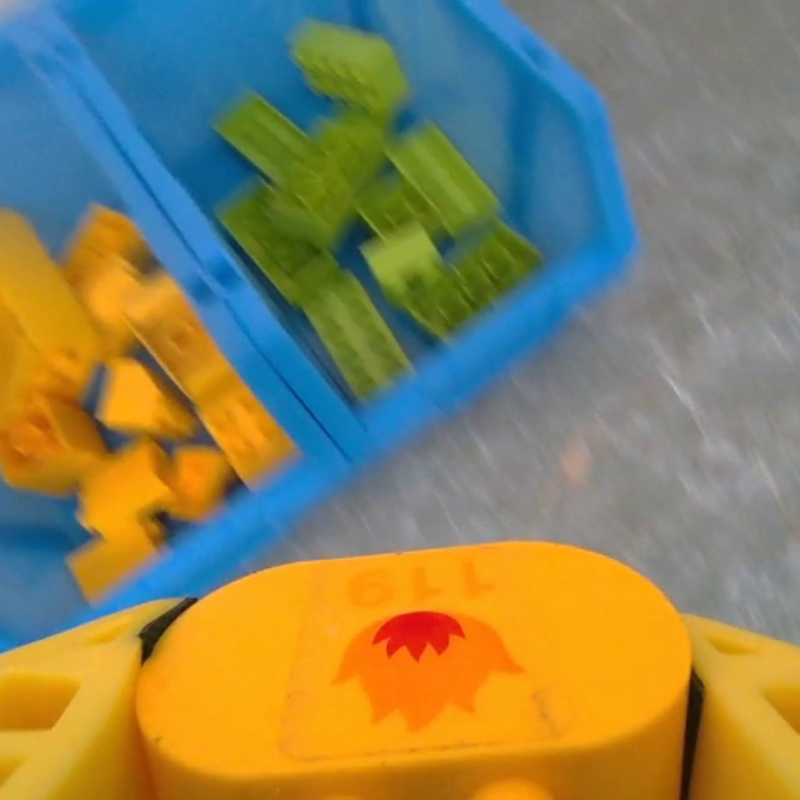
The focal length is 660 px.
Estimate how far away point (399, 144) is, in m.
0.357
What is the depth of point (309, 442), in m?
0.253
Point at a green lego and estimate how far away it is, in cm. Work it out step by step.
Position in the image: (350, 65)
Edge pixels: (294, 44), (409, 88)
Size in the image = sqrt((409 - 294)^2 + (88 - 44)^2) = 123 px
True size ≈ 6.9 cm
Depth = focal length * true size / size in the image = 660 * 6.9 / 123 = 37.0 cm
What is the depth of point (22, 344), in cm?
29.9
